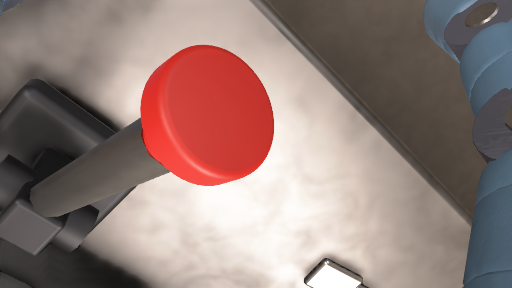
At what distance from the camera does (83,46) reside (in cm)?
46.4

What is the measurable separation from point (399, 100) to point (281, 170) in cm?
106.7

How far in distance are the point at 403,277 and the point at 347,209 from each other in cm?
17.3

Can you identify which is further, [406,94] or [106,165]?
[406,94]

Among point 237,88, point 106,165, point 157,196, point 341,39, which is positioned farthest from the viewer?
point 341,39

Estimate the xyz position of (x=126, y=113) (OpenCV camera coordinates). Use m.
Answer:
(-0.148, -0.035, 0.505)

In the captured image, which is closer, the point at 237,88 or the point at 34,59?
the point at 237,88

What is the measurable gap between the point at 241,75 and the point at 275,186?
0.371m

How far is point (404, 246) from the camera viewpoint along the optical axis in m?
0.654

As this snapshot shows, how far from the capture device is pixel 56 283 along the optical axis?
0.611m

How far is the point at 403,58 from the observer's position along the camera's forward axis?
144.1 centimetres

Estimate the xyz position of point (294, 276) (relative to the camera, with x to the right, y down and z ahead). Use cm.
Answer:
(5.7, 19.7, 65.7)

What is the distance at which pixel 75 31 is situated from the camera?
45.6 centimetres

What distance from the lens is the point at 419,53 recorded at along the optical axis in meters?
1.439

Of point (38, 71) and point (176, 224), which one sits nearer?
point (38, 71)

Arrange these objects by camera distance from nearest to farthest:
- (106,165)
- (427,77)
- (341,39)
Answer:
(106,165)
(341,39)
(427,77)

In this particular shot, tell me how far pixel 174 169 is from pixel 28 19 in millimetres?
342

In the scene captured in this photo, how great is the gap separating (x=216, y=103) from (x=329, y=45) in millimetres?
1248

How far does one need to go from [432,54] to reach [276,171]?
3.571 feet

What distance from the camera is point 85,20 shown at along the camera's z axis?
0.452 m

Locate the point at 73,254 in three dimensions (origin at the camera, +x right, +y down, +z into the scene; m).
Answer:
(-0.243, 0.147, 0.591)

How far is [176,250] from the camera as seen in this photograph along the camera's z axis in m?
0.608

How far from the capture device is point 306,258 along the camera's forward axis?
643mm
